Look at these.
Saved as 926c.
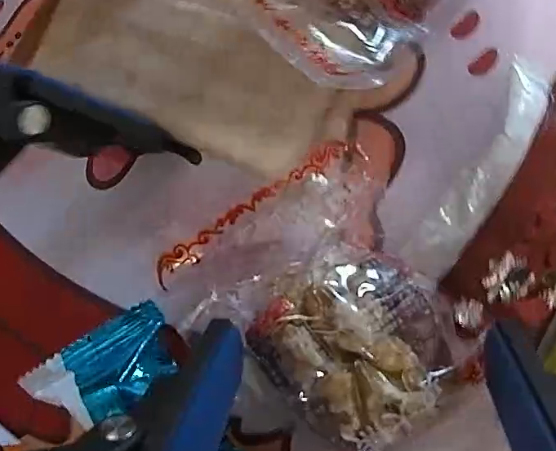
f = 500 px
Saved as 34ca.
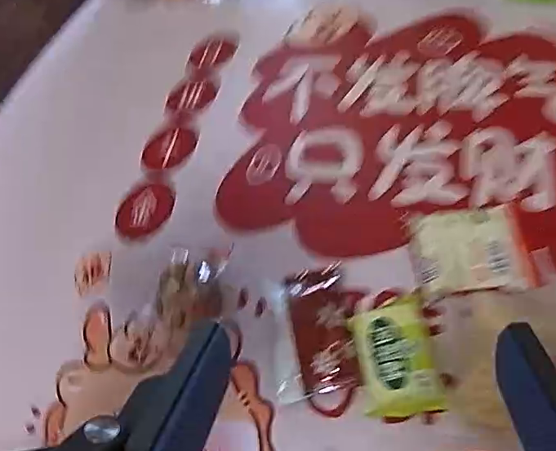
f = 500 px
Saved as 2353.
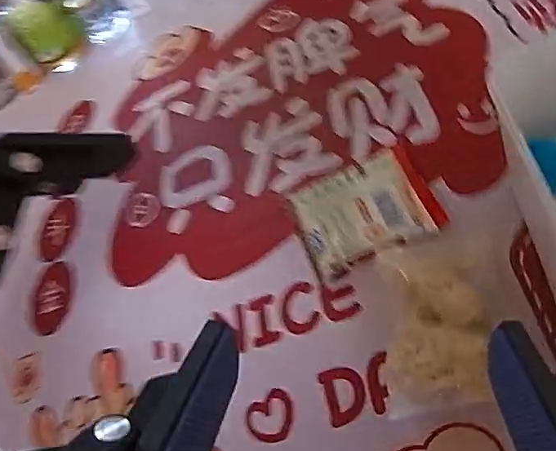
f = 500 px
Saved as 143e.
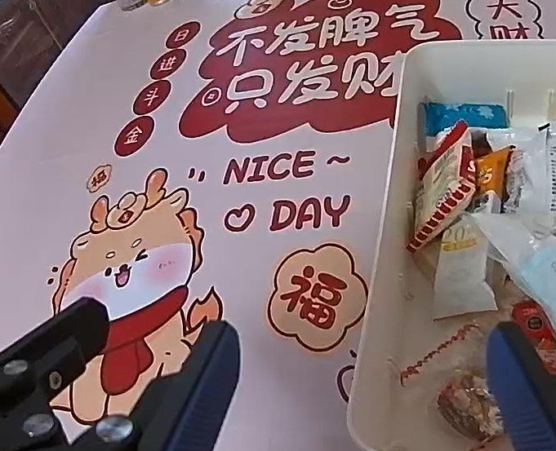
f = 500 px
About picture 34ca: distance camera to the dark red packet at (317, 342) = 0.291 metres.
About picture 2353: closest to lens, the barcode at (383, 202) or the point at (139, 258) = The barcode at (383, 202).
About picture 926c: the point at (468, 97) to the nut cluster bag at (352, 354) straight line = 0.089 metres.
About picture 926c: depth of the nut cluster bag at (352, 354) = 0.111 metres.
